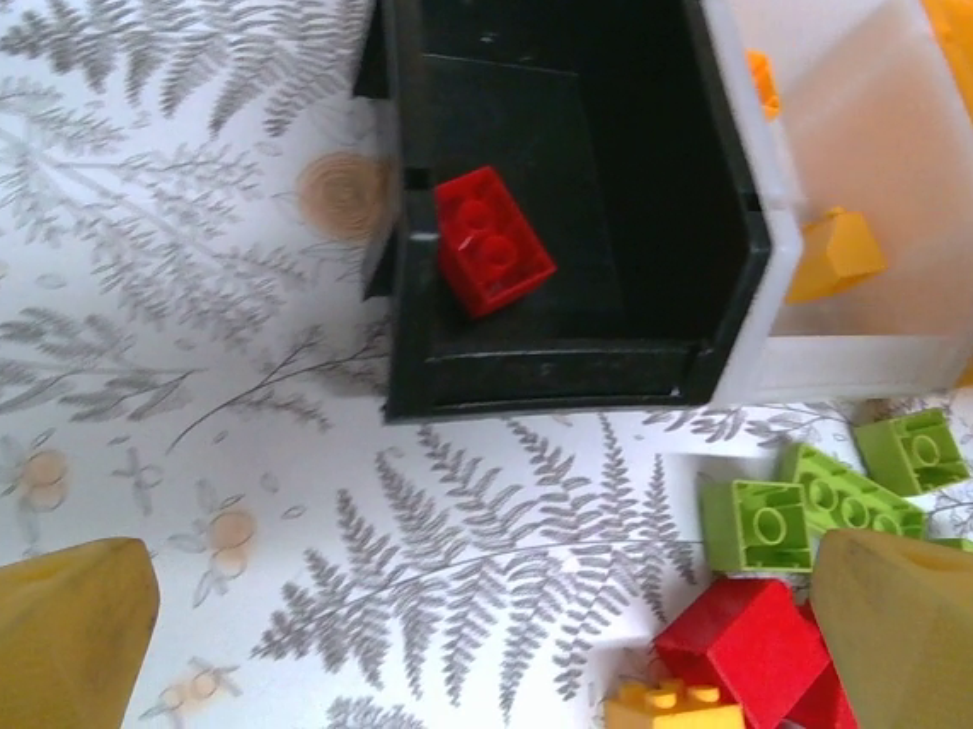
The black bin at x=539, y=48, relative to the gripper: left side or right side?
Pretty sure it's right.

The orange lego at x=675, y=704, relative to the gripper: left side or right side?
Pretty sure it's right.

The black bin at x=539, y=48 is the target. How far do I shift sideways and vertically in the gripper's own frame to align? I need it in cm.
Aligning the claw with the black bin at x=539, y=48 in the gripper frame takes 3 centimetres to the right and 5 centimetres up.

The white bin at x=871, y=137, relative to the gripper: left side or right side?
Pretty sure it's right.

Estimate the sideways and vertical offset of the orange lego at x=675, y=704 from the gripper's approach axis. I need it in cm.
Move the gripper 6 centimetres to the right and 12 centimetres down.

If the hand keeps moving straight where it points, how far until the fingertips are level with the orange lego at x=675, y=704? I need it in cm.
About 6 centimetres.

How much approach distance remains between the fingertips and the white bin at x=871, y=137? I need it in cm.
24 centimetres ahead.

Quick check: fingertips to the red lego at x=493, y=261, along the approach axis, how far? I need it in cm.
About 16 centimetres along the axis.

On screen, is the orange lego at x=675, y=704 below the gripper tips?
Yes.

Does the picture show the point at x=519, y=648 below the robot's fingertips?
Yes.

